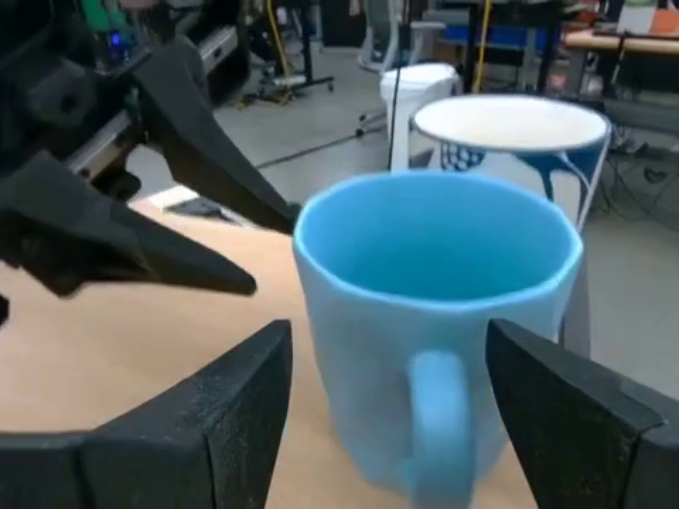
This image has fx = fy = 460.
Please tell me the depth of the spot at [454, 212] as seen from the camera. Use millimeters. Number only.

165

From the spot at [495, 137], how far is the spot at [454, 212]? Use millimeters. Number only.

39

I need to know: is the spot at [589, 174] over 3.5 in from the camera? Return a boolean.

True

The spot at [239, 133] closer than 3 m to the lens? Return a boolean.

False

